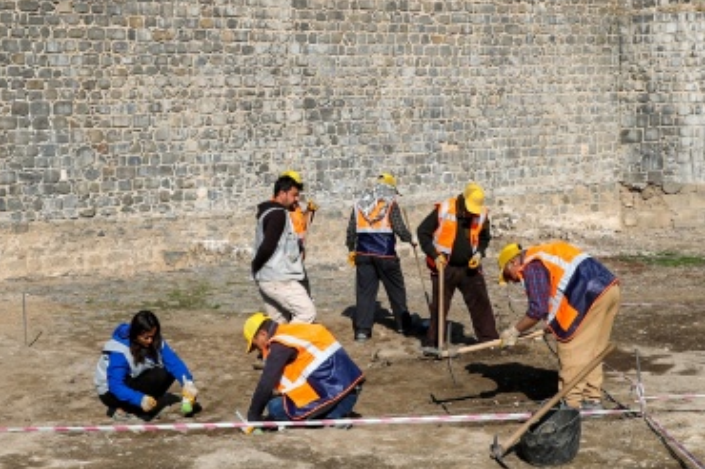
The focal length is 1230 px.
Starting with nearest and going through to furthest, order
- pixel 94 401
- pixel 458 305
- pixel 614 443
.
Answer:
pixel 614 443 → pixel 94 401 → pixel 458 305

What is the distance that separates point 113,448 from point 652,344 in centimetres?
463

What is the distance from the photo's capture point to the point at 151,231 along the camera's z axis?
1464 centimetres

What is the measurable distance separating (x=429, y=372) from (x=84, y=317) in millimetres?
3952

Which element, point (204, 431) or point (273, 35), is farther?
point (273, 35)

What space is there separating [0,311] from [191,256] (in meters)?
3.42

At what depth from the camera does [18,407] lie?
847cm

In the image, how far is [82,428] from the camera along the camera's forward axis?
7.26m

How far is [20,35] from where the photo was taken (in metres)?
13.5

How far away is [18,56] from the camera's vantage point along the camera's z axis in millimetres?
13556

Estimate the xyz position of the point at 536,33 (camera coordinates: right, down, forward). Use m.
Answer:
(2.69, -2.94, 17.88)

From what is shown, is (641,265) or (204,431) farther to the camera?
(641,265)

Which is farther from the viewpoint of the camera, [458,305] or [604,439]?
[458,305]

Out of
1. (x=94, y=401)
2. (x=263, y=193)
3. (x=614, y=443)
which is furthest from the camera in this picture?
(x=263, y=193)

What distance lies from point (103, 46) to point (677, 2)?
30.2ft

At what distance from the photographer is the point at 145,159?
14529 mm

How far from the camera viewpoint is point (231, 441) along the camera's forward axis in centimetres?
699

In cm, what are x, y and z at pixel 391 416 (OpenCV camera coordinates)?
(24, 113, 776)

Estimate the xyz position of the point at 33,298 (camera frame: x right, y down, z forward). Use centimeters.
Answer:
(-329, 65, 1265)

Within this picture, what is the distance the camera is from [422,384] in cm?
889

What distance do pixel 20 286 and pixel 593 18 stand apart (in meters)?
9.73

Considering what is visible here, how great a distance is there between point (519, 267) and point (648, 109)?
40.1 feet

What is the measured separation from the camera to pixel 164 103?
14.6m
